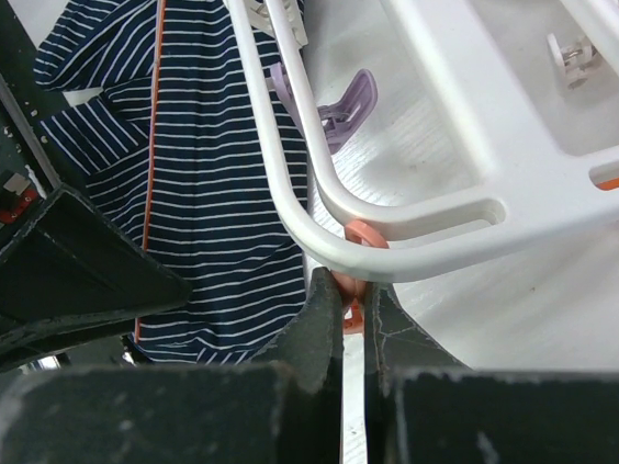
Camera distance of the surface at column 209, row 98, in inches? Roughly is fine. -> about 11 in
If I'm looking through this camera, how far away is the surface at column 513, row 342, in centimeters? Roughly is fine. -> about 22 cm
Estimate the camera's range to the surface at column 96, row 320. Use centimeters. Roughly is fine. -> about 22 cm
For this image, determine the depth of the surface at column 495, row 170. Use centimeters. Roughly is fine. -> about 12 cm
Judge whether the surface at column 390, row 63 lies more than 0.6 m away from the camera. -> no
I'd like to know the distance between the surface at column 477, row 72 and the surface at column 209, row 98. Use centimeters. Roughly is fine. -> about 19 cm
